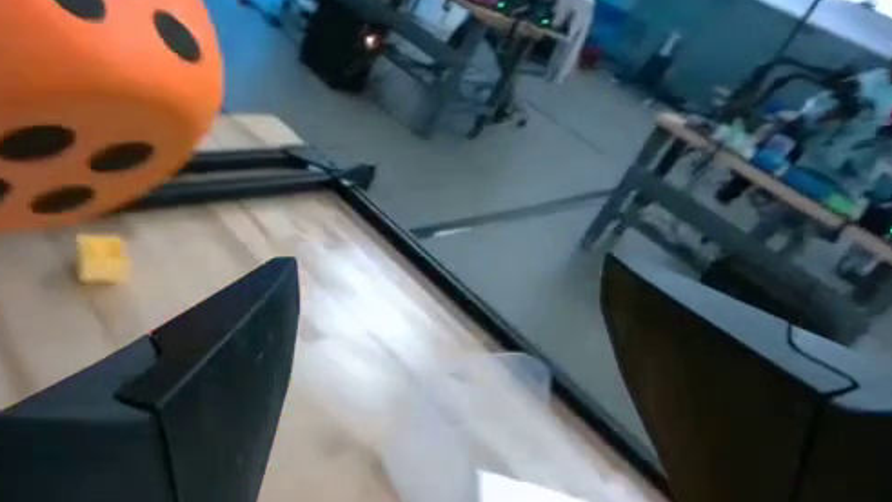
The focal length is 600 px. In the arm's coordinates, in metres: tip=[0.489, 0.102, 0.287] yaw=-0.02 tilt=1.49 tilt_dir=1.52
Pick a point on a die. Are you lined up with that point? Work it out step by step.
Die: at (24, 53)
Spot straight below the gripper: below the image
Error right in the image ≈ -0.096 m
Error up in the image ≈ 0.028 m
Image right, in the arm's axes = (cos(yaw), sin(yaw)) = (cos(-0.02), sin(-0.02)) = (1.000, -0.020)
Image up, in the arm's axes = (-sin(yaw), cos(yaw)) = (0.020, 1.000)
Move = error right × image right + error up × image up = -0.096 × (1.000, -0.020) + 0.028 × (0.020, 1.000) = (-0.095, 0.030) m
Target = tip + move = (0.489, 0.102) + (-0.095, 0.030) = (0.394, 0.132) m
Length of the move = √((-0.095)² + 0.030²) = 0.100 m
Lined up (within 0.02 m)? 0.100 ≥ 0.02, so no
